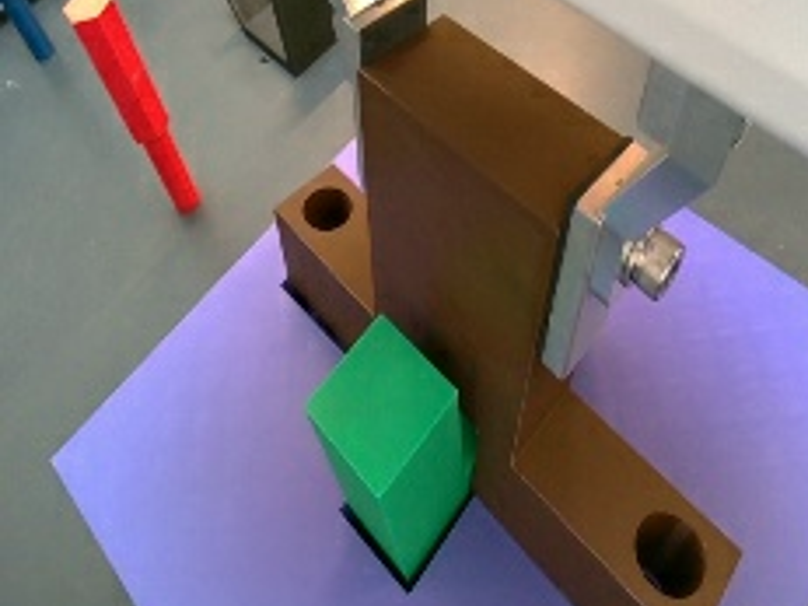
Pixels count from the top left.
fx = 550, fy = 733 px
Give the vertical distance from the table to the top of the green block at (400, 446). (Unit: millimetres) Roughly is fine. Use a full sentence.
Measured up from the table, the highest point of the green block at (400, 446) is at 110 mm.
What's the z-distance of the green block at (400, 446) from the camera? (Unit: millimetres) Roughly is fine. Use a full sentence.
From the look of it, the green block at (400, 446) is 139 mm from the camera.
